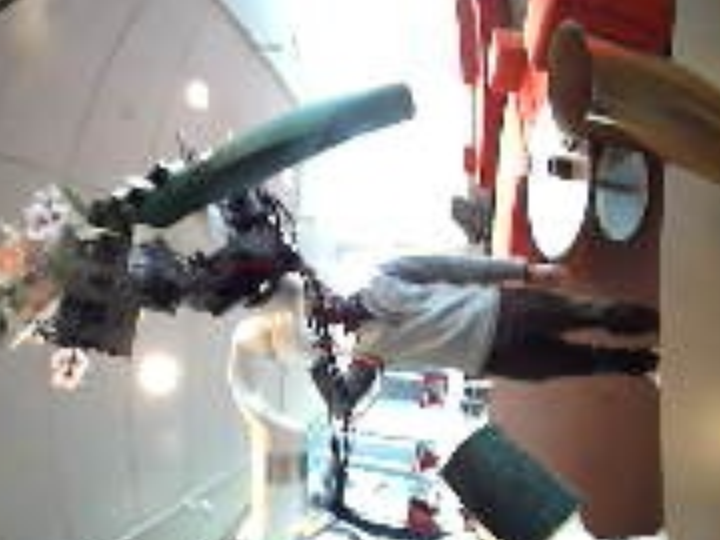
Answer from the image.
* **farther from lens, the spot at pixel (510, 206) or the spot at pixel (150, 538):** the spot at pixel (510, 206)
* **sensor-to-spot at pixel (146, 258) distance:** 20 centimeters
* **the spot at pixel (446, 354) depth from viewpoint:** 104 centimeters
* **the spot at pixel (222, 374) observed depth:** 243 centimeters
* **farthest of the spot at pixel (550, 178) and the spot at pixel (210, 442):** the spot at pixel (210, 442)
